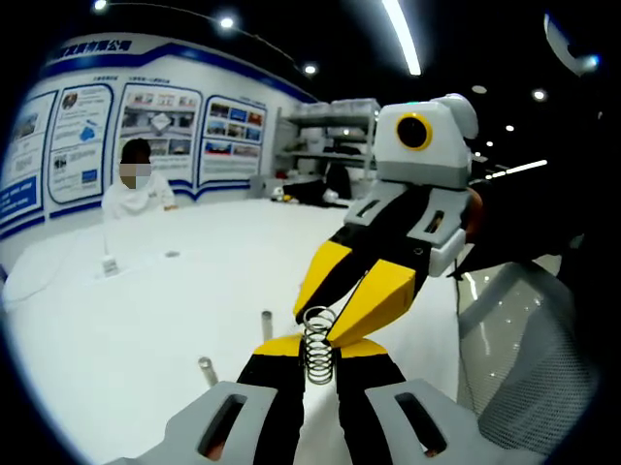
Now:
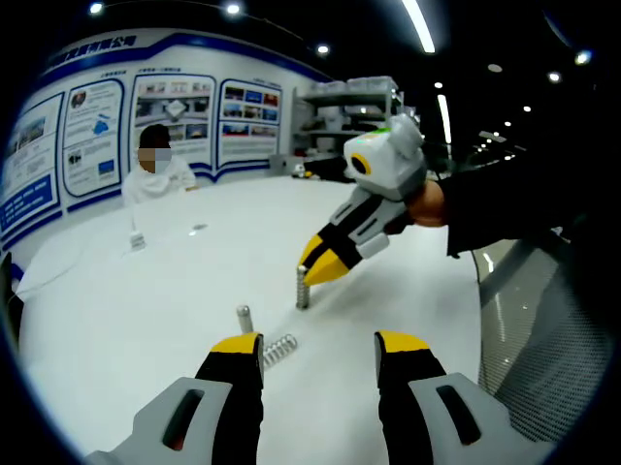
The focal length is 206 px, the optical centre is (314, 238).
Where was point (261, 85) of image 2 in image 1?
[246, 104]
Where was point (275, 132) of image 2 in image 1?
[257, 152]
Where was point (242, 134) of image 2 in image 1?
[224, 152]
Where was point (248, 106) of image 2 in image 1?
[232, 124]
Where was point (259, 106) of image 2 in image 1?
[243, 124]
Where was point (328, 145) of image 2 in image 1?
[309, 167]
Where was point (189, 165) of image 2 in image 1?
[169, 182]
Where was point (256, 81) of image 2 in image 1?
[242, 99]
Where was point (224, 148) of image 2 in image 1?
[206, 166]
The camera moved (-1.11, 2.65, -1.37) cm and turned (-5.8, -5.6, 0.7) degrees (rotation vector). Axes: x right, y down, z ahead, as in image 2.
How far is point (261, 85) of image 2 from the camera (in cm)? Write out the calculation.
In image 1: (246, 104)
Lens distortion: too large to triangulate
Depth by eye: about 206.0 cm
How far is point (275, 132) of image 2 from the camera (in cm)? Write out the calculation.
In image 1: (257, 152)
Lens distortion: too large to triangulate
Depth by eye: about 254.9 cm
